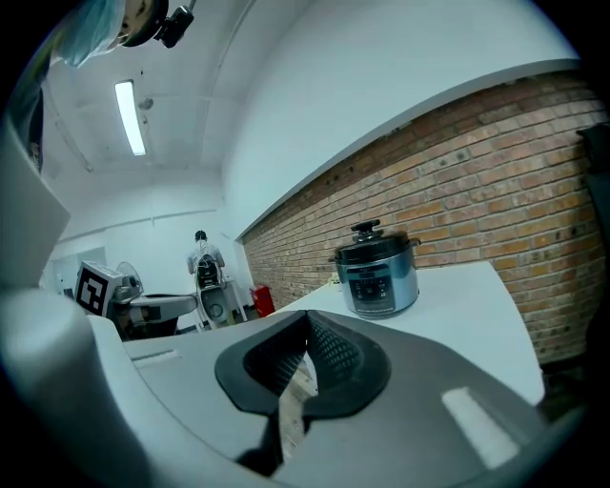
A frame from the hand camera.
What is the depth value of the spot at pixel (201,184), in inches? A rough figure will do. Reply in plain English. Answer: The spot at pixel (201,184) sits 98 inches from the camera.
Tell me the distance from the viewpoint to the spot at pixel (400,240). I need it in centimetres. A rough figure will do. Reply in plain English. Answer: From where the picture was taken, the spot at pixel (400,240) is about 34 centimetres away.
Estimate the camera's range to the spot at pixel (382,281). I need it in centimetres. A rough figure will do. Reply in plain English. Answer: Seen from the camera, the spot at pixel (382,281) lies at a depth of 32 centimetres.
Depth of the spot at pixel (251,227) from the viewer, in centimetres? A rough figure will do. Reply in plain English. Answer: The spot at pixel (251,227) has a depth from the camera of 192 centimetres.
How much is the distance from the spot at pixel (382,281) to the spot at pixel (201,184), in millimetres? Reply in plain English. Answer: The spot at pixel (382,281) and the spot at pixel (201,184) are 3453 millimetres apart.
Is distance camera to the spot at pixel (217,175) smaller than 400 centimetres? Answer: yes
